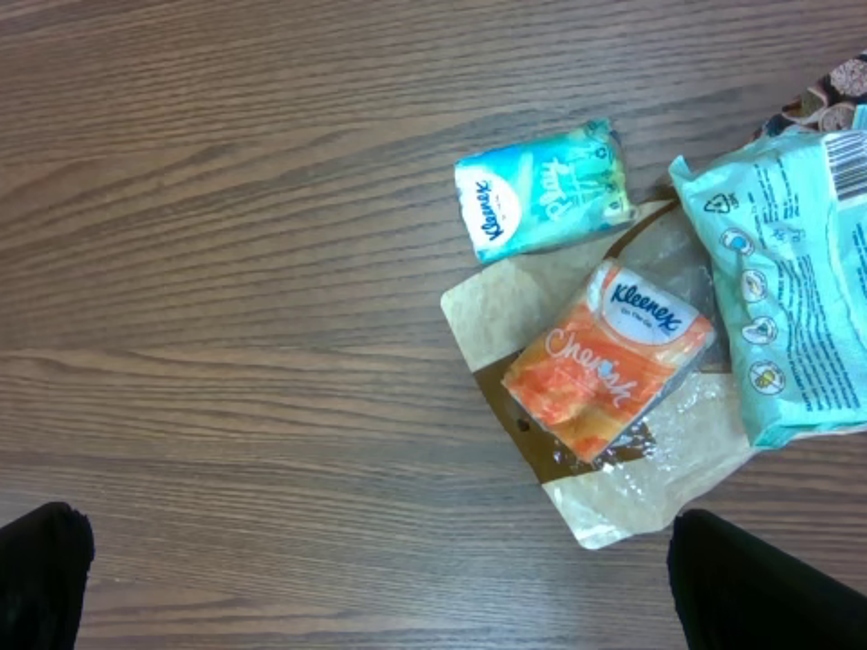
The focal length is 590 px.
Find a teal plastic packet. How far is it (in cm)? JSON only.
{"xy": [826, 298], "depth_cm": 22.0}
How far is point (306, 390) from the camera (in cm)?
34.3
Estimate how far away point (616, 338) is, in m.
0.237
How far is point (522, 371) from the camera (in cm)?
25.8
